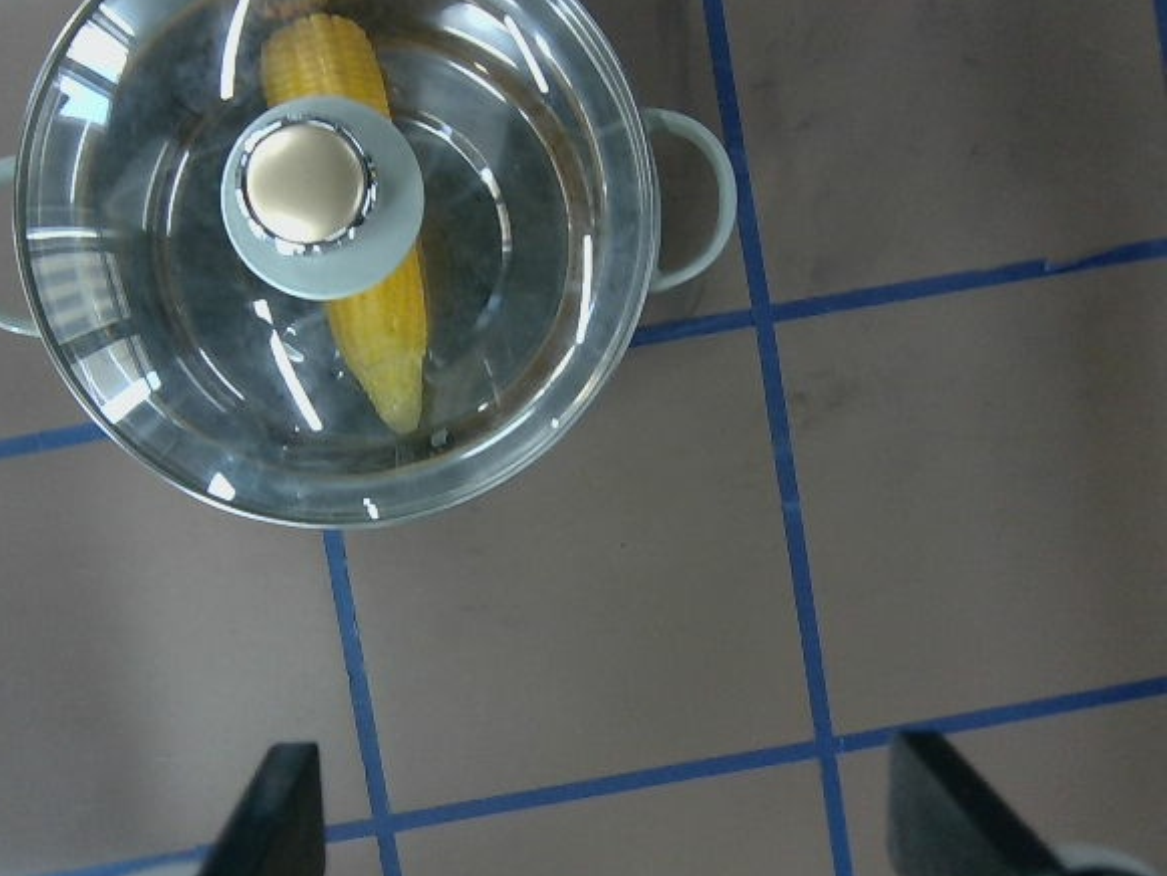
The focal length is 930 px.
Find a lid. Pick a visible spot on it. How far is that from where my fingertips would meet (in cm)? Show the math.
Where the fingertips would meet: at (599, 755), depth ≈ 16.0 cm
Lid: at (366, 55), depth ≈ 38.5 cm
Ahead = object depth − fingertip depth = 38.5 − 16.0 = 22.5 cm
Right of the fingertips ≈ -8.1 cm
Down from the fingertips ≈ -20.6 cm
Total distance = √(ahead² + right² + down²) = √(22.5² + (-8.1)² + (-20.6)²) = 31.6 cm
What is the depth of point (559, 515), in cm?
48.5
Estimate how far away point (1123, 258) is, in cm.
48.6
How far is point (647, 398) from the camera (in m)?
0.485
